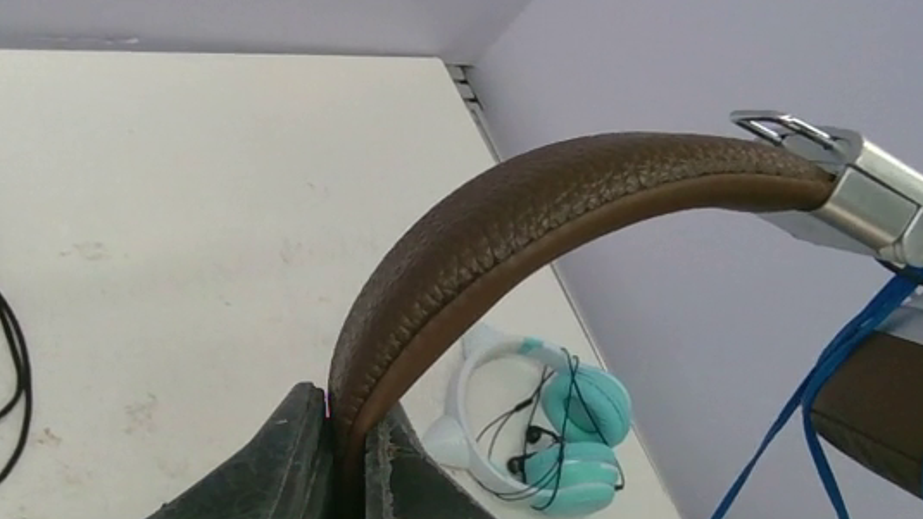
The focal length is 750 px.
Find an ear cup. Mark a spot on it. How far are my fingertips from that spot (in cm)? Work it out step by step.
Where the fingertips would meet: at (349, 401), depth ≈ 14.9 cm
Ear cup: at (585, 397), depth ≈ 72.9 cm
Forward = object depth - fingertip depth = 72.9 - 14.9 = 58.0 cm
Right of the fingertips ≈ 21.0 cm
Down from the fingertips ≈ 6.3 cm
Total distance = sqrt(forward^2 + right^2 + down^2) = sqrt(58.0^2 + 21.0^2 + 6.3^2) = 62.0 cm
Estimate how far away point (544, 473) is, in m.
0.687
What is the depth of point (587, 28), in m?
0.862
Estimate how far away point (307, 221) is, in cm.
73.5
